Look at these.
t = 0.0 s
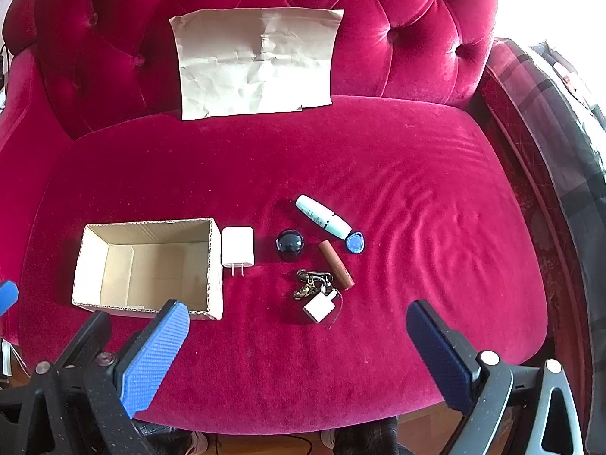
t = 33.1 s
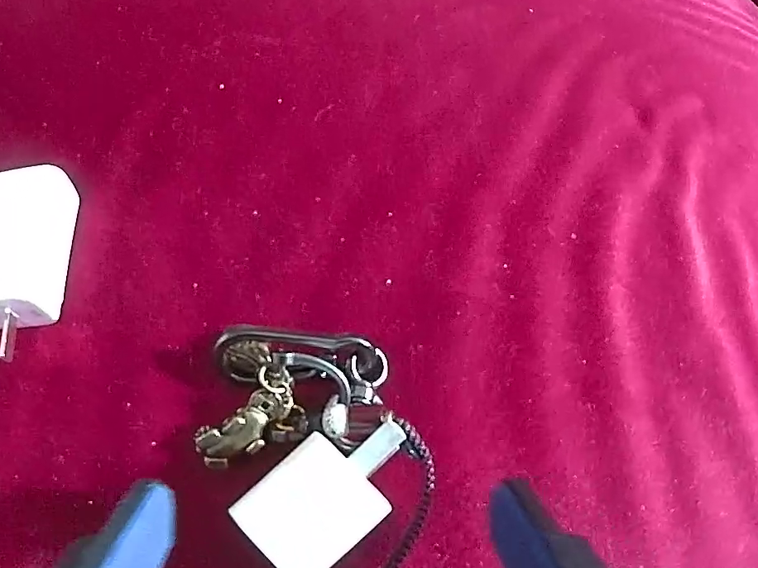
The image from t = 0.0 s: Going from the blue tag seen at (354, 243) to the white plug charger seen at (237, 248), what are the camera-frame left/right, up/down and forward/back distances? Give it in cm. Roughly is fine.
left 16 cm, down 0 cm, back 3 cm
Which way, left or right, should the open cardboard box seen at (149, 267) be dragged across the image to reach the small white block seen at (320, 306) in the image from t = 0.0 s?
right
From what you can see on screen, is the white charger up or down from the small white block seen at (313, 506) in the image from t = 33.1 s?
up
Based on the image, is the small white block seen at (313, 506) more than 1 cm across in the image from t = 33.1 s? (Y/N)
Y
